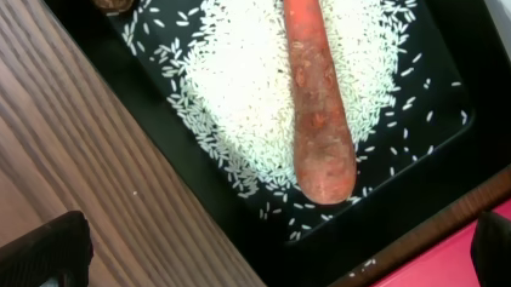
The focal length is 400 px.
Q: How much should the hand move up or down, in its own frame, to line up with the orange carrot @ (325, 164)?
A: down: 2.3 inches
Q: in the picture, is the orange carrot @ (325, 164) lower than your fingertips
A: no
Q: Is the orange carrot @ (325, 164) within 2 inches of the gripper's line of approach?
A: no
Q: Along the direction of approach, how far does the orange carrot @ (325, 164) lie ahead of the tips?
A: about 4.2 inches
